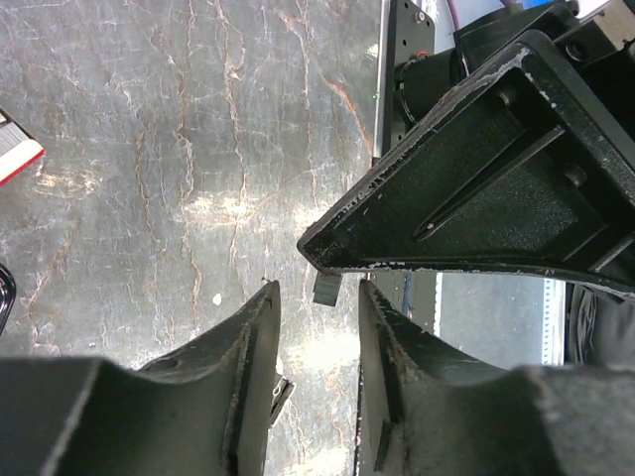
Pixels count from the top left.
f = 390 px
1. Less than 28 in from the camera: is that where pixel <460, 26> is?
yes
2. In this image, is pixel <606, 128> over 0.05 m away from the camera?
yes
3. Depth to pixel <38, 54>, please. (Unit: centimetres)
about 19.8 cm
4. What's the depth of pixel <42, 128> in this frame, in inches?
about 7.8 in
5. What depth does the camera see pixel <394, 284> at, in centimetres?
about 39.4 cm
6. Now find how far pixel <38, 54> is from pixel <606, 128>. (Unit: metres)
about 0.249 m
